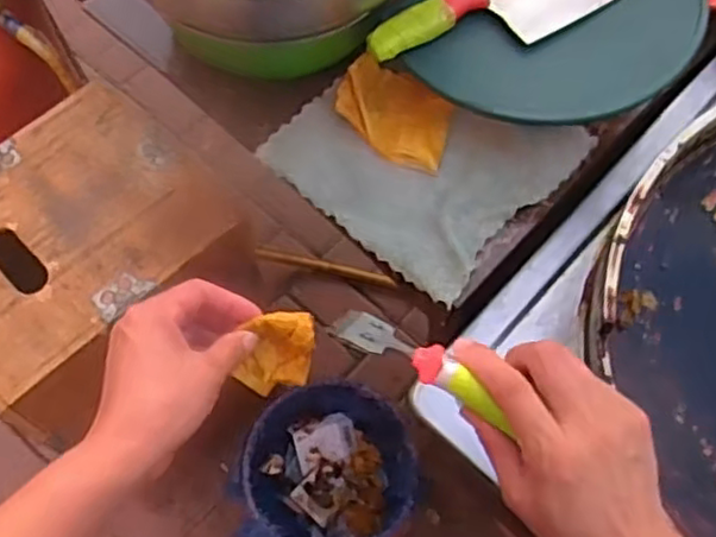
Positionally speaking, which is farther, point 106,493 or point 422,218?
point 422,218

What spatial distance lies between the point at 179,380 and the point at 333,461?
81.9cm

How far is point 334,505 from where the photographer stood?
3.762ft

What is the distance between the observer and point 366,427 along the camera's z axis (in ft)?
3.971

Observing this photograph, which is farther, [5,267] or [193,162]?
[193,162]

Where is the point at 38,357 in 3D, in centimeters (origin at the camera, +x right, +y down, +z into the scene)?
(-30.1, 8.4, 72.8)

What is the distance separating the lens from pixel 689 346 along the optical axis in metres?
0.673

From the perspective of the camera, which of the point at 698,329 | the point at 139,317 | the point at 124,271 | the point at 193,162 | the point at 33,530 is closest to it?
the point at 33,530

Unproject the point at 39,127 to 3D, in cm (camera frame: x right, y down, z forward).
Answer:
(-34.9, -15.5, 84.5)

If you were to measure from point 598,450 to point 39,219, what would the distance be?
2.045 feet

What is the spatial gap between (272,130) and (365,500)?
25.73 inches

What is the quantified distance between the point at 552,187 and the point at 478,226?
8.8 cm

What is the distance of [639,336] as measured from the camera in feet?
2.231

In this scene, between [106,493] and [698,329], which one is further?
[698,329]

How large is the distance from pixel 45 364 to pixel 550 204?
0.499 m

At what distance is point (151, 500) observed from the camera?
4.218 feet

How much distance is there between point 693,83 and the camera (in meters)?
0.836

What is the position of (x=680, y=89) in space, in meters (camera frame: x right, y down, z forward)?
(0.346, -0.192, 0.835)

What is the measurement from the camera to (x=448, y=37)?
70.8 cm

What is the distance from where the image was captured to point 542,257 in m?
0.757

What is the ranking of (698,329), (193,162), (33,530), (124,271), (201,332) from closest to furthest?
(33,530), (201,332), (698,329), (124,271), (193,162)

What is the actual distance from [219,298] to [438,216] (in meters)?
0.288

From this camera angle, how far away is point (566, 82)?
682 mm
